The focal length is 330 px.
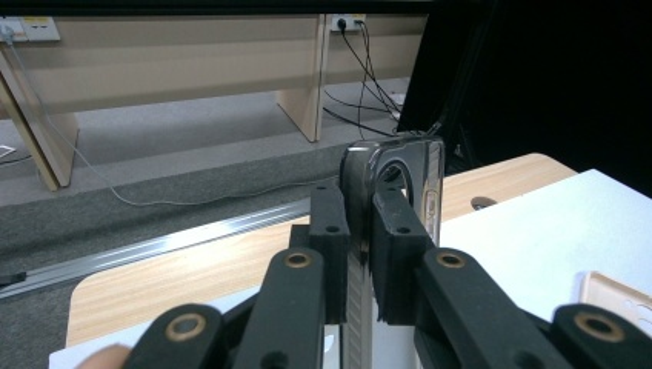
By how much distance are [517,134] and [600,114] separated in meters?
0.286

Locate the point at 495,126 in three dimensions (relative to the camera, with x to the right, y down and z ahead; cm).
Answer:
(69.3, -23.6, 135.0)

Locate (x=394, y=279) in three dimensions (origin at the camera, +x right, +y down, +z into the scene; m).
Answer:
(0.016, 0.023, 0.080)

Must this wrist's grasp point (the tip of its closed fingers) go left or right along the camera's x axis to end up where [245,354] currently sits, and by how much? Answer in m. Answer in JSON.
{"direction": "left", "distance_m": 0.021}

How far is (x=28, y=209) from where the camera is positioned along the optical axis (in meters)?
1.324

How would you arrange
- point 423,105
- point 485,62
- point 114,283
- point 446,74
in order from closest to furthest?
point 114,283
point 485,62
point 446,74
point 423,105

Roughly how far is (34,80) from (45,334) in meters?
0.886

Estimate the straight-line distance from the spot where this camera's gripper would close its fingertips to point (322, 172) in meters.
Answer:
1.544

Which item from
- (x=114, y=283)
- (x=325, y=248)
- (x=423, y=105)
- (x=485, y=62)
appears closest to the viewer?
(x=325, y=248)

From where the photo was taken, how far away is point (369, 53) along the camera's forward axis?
1.642m

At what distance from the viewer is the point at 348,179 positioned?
0.357ft

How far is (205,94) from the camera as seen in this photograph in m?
1.491

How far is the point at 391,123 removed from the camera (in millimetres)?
2087

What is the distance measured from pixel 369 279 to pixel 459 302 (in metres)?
0.048

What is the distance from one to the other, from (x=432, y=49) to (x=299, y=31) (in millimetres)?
581

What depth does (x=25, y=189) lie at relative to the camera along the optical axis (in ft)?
4.628

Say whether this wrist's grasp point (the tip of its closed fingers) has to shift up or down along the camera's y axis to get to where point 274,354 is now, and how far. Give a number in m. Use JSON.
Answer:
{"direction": "down", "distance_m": 0.017}

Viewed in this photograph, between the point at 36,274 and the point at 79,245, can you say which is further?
the point at 79,245

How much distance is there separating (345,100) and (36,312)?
75.55 inches

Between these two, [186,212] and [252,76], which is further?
[252,76]

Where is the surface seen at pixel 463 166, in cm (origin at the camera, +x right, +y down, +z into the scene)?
(63.7, -8.3, 153.6)

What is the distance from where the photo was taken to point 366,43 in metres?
1.587

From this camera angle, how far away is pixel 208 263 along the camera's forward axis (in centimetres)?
39.8

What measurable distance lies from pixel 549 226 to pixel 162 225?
4.219 ft

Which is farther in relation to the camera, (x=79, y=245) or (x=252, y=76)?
(x=252, y=76)

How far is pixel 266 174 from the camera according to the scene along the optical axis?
5.274ft

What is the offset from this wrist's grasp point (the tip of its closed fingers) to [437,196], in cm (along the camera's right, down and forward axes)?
(3.9, -0.3, 3.0)
